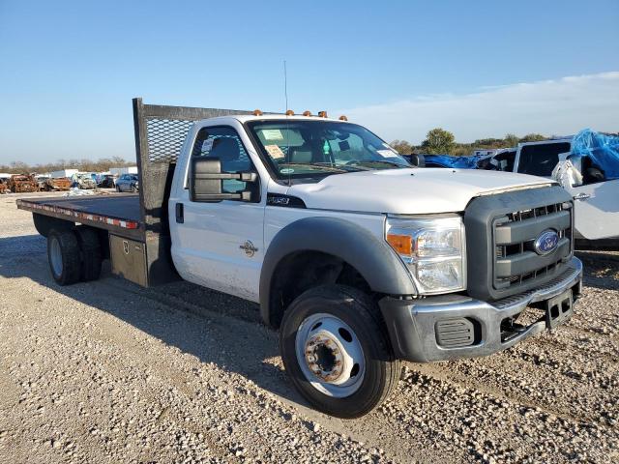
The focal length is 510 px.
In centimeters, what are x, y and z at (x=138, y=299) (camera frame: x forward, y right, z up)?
(638, -211, -83)

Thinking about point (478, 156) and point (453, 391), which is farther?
point (478, 156)

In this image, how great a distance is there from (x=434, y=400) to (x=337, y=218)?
1.45 metres

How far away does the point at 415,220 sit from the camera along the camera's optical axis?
294 cm

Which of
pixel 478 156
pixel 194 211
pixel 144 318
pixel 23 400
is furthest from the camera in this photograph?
pixel 478 156

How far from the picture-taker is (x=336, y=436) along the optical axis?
316 centimetres

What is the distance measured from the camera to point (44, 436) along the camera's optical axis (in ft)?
10.7

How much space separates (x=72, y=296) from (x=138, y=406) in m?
3.56

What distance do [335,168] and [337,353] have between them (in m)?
1.54

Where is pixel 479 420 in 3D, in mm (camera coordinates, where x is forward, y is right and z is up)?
(3250, 1071, -1193)

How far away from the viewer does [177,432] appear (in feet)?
10.7

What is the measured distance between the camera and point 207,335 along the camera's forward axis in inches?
195

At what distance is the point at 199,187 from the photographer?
3771 mm

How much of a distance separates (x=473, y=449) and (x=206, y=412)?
5.66 feet

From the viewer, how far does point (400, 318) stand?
2.90m

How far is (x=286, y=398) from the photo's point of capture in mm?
3654

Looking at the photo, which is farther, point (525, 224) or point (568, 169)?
point (568, 169)

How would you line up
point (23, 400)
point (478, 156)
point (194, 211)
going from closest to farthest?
1. point (23, 400)
2. point (194, 211)
3. point (478, 156)

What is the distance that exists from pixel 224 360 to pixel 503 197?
2609 mm

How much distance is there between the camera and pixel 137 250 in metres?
5.10

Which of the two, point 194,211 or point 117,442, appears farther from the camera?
point 194,211

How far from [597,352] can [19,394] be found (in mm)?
4532

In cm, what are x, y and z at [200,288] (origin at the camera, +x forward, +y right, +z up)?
(670, -142, -74)
